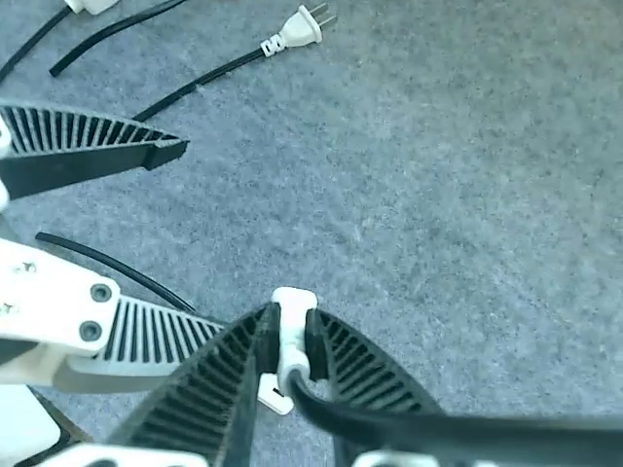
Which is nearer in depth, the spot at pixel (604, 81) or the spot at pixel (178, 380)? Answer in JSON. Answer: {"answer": "spot at pixel (178, 380)"}
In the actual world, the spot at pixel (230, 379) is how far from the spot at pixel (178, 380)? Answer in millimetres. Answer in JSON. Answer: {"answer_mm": 11}
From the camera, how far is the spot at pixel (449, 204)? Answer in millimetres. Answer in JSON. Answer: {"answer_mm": 235}
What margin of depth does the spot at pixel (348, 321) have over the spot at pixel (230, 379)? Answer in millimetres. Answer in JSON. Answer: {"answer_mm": 133}
